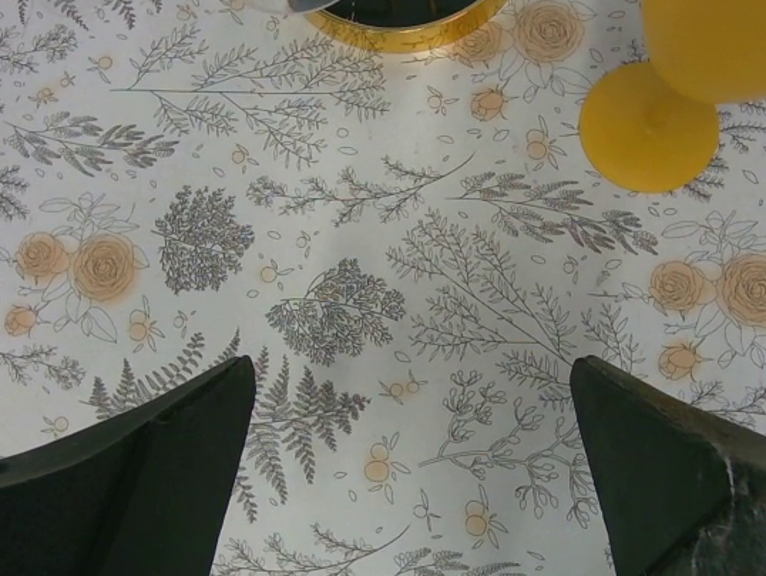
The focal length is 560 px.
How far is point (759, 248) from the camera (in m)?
0.29
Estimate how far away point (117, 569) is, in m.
0.08
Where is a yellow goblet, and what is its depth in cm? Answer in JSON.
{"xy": [745, 24], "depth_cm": 15.7}
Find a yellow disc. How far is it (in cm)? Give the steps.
Pixel: (649, 139)
Endpoints: (588, 94), (702, 170)
Size in pixels = √((702 - 588)² + (170 - 94)²) = 137 px
Physical size ≈ 7.4 cm
Distance = focal length × physical size / size in pixels = 560 × 7.4 / 137 = 30.2 cm
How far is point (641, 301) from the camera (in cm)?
29.3
